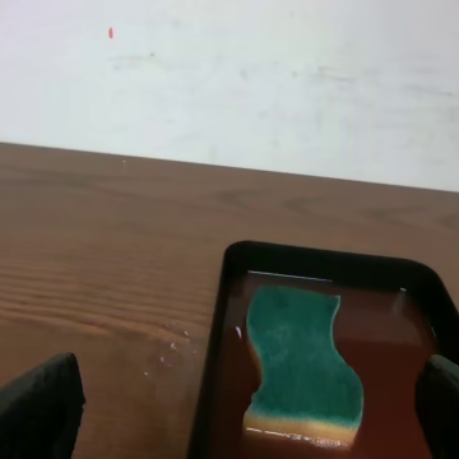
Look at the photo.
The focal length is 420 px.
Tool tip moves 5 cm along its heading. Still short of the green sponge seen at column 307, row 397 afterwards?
Yes.
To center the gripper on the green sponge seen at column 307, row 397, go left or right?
Right.
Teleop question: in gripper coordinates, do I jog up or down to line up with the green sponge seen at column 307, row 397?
Down.
